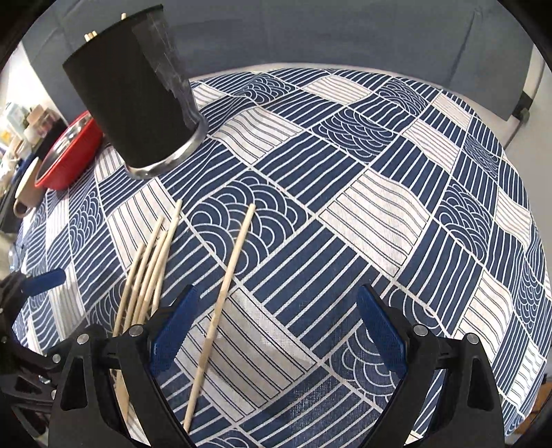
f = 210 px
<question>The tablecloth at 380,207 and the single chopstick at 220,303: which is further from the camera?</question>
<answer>The tablecloth.</answer>
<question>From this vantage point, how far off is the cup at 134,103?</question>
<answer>About 12.7 cm from the camera.</answer>
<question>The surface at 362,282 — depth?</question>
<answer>About 13.3 cm.</answer>
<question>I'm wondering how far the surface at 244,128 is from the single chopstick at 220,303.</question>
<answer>About 17.6 cm.</answer>
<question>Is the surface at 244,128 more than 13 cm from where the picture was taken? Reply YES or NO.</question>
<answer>YES</answer>
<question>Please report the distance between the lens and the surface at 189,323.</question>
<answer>About 9.5 cm from the camera.</answer>
